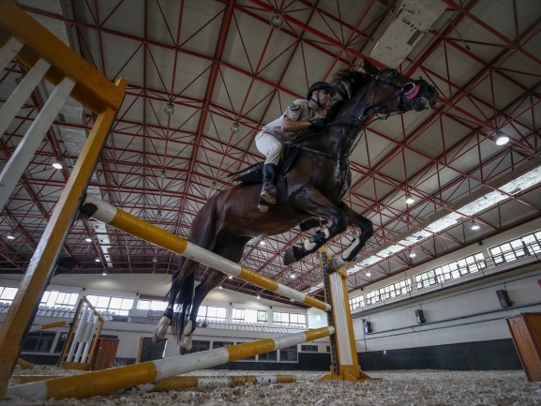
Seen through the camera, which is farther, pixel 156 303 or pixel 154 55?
pixel 156 303

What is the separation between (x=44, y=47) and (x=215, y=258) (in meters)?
1.36

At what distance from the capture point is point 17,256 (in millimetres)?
21183

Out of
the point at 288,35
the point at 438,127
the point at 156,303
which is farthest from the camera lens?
the point at 156,303

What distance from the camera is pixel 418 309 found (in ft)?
56.5

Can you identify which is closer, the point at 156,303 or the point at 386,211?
the point at 386,211

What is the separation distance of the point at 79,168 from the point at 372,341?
78.2 feet

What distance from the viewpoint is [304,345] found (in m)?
23.2

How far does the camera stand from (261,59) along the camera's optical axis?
28.3 ft

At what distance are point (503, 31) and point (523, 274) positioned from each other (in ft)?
38.4

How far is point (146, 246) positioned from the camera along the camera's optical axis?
23.3 m

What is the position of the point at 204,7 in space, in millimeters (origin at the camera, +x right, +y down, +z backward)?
(-1961, -5874, -7873)

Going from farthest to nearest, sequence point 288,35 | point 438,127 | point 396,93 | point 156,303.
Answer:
point 156,303 > point 438,127 > point 288,35 > point 396,93

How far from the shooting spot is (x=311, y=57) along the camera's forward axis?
8795 millimetres

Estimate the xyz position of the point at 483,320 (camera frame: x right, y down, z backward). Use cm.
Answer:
(1154, 635, -1390)

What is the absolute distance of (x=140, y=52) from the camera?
9049 millimetres

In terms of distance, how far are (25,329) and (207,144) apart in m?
12.7

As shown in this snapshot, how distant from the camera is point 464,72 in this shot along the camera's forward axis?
8.51m

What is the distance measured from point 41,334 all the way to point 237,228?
76.7 feet

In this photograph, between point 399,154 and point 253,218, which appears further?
point 399,154

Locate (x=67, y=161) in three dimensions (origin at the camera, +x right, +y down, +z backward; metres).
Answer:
(-9.39, -1.91, -12.31)

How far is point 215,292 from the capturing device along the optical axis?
87.4 feet

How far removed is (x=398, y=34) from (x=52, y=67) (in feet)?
25.0
